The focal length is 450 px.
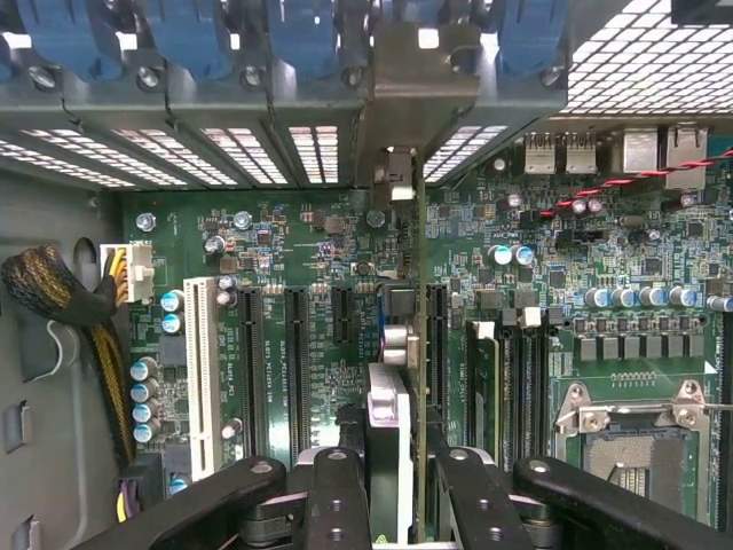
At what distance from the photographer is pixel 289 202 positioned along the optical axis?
0.199 meters

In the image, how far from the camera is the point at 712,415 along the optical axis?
8.42 inches

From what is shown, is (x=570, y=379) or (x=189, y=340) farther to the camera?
(x=570, y=379)

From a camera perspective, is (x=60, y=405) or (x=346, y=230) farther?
(x=346, y=230)

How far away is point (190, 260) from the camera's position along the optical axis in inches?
7.78

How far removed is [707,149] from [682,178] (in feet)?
0.118

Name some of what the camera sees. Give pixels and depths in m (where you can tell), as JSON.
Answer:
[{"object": "gpu", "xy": [395, 345]}, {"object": "CPU socket", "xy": [641, 435], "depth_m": 0.210}, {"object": "motherboard", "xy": [299, 253], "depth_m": 0.200}]

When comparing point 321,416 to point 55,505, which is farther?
point 321,416

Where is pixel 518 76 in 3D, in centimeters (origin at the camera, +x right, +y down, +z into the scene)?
(3.1, -4.2, 9.1)

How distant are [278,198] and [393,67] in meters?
0.119

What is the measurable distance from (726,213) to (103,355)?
0.284m

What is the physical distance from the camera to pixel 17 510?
0.141 metres

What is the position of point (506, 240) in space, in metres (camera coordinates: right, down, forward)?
(0.064, -0.018, 0.204)

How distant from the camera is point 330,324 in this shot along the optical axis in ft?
0.665

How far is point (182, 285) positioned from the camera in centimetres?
19.8

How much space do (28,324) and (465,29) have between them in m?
0.155

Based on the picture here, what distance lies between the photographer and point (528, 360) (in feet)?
0.669

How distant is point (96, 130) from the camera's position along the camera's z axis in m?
0.103
